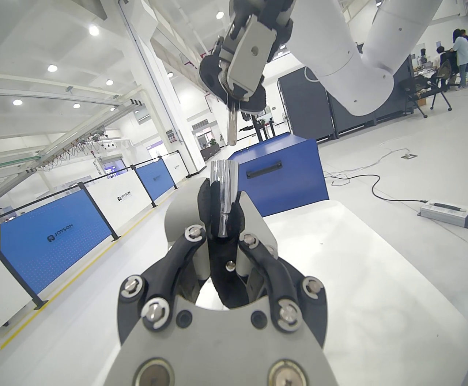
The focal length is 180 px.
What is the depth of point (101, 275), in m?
2.132
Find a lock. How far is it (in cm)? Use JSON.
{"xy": [223, 182], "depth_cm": 11.4}
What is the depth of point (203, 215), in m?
0.100
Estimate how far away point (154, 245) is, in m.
2.360
